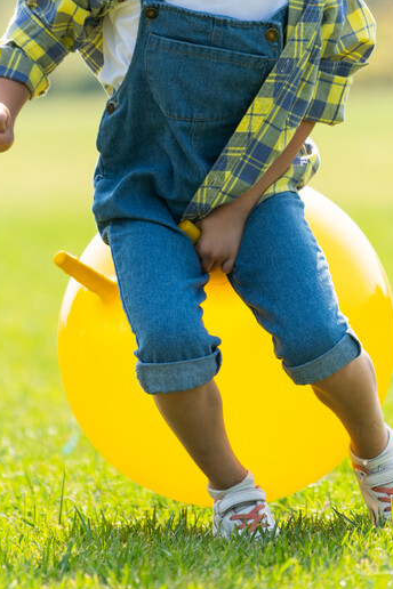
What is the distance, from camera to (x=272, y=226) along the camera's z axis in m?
5.78

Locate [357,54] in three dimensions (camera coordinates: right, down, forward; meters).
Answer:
(0.37, -0.55, 6.06)

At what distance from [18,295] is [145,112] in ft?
29.9

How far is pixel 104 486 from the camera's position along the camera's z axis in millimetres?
7038

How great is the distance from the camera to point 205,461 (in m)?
5.74

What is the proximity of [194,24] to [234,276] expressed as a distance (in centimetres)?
58

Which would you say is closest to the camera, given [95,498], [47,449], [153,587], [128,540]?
[153,587]

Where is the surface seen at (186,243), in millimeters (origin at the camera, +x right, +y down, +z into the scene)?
(-21, -111, 5774)

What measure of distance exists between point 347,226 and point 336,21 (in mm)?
695

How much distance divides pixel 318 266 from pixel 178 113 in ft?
1.49

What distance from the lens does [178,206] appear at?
5.81 m

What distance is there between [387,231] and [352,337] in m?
13.0

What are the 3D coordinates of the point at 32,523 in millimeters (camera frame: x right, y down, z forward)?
(-381, 532, 6163)

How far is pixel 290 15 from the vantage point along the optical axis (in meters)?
5.77

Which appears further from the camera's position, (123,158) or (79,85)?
(79,85)

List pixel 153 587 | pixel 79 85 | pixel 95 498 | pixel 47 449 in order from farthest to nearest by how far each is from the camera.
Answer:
pixel 79 85
pixel 47 449
pixel 95 498
pixel 153 587

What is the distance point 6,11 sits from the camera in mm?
59835

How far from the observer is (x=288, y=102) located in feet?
18.8

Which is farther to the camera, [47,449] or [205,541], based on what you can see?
[47,449]

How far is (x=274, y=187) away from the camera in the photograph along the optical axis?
5.94 metres

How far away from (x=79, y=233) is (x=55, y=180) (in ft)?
29.3

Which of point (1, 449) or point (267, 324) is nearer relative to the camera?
point (267, 324)

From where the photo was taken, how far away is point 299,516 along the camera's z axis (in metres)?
6.19
